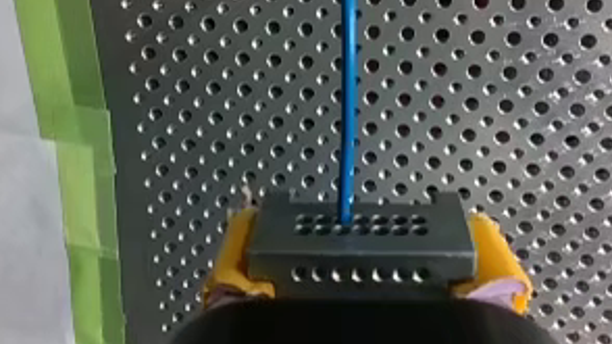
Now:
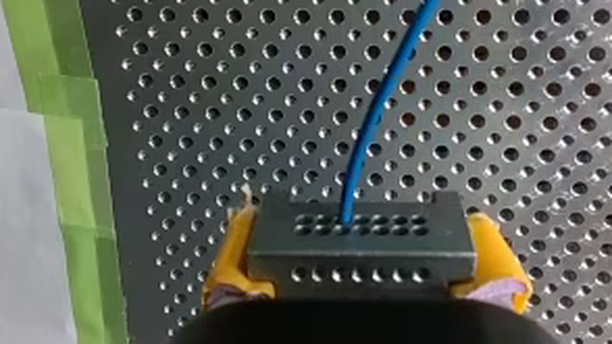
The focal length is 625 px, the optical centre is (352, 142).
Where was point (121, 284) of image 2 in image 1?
[122, 302]
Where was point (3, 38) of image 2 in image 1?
[20, 69]
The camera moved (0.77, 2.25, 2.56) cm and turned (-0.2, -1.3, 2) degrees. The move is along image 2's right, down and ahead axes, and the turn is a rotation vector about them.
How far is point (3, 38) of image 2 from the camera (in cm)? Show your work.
Same point in image 1: (20, 69)
Lens distortion: small
Without the rotation = (20, 69) rotated by (0.2, 1.3, -2) degrees = (36, 79)
Parallax in y = 79 - 38 = 41 px
Pixels from centre = 79 - 142 = -63 px
Depth = (focal length * move down - pixels from centre * move ahead) / parallax = (625 * 2.25 - (-63) * 2.56) / 41 = (1406.25 - (-161.28)) / 41 = 1567.53 / 41 = 38.2 cm
